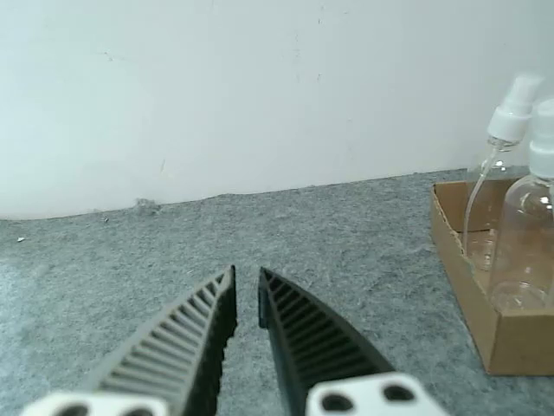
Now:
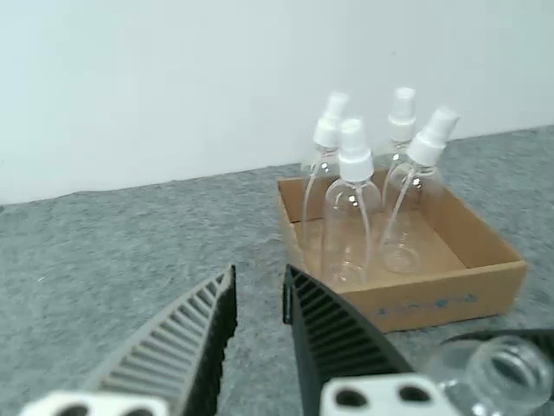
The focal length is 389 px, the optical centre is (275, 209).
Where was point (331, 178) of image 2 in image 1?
[509, 179]
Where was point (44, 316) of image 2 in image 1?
hidden
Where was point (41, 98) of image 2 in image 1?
[198, 105]
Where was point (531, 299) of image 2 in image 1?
out of view
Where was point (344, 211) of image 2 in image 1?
[531, 216]
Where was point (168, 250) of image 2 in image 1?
[307, 254]
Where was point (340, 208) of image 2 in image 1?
[528, 212]
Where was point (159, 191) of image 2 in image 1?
[298, 195]
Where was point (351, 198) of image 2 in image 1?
[544, 200]
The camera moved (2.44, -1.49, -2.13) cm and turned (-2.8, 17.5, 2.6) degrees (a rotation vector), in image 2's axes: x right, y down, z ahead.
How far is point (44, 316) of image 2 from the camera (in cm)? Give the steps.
In image 1: hidden, so can't triangulate
Estimated depth ≈ 31.7 cm
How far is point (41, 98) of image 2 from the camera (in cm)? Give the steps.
In image 1: (198, 105)
Lens distortion: small
Corrected for the turn = (198, 105) rotated by (2.8, -17.5, -2.6) degrees = (54, 77)
Parallax in y = 77 - 98 = -21 px
Pixels from centre = 77 - 209 = -132 px
Depth = (focal length * move down - pixels from centre * move ahead) / parallax = (389 * (-1.49) - (-132) * (-2.13)) / (-21) = (-579.61 - 281.16) / (-21) = -860.77 / (-21) = 41.0 cm
